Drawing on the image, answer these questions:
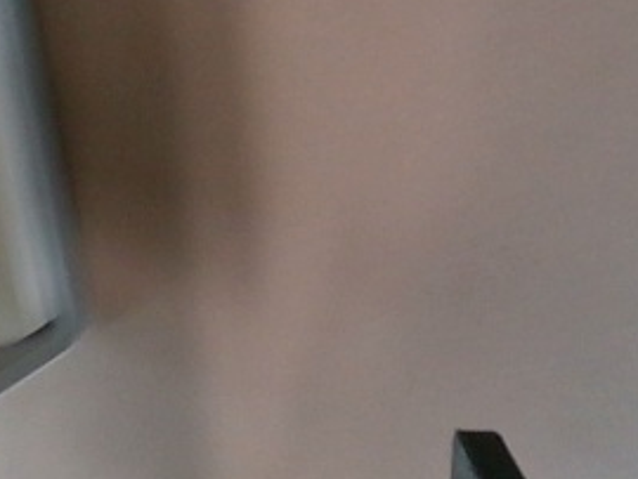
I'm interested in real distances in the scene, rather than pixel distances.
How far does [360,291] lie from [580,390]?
3.23 inches

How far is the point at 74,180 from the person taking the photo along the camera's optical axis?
42.7cm

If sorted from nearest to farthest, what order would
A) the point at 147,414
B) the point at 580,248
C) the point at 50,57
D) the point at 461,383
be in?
the point at 580,248, the point at 461,383, the point at 50,57, the point at 147,414

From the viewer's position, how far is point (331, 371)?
0.367m

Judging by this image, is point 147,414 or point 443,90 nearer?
point 443,90

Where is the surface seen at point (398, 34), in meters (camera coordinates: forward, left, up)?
(0.283, -0.024, 0.064)

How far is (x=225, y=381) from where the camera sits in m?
0.414

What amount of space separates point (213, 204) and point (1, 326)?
0.544 ft

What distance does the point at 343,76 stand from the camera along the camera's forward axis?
30.2cm

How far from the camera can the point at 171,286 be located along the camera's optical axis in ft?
1.352

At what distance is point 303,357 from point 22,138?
0.562 feet

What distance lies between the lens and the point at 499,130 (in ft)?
0.905

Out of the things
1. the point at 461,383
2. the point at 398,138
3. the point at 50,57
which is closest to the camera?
the point at 398,138

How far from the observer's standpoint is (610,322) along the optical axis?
0.281m

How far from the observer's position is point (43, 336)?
0.470 meters

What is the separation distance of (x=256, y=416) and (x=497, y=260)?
0.518 feet

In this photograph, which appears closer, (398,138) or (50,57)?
(398,138)

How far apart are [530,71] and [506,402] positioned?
0.381 ft

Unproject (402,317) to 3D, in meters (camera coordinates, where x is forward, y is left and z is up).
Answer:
(0.332, -0.029, -0.027)

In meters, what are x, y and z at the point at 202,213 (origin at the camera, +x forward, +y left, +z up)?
(0.378, 0.049, 0.011)

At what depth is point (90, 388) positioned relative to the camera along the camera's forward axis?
49.6 centimetres

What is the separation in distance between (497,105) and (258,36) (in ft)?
0.303
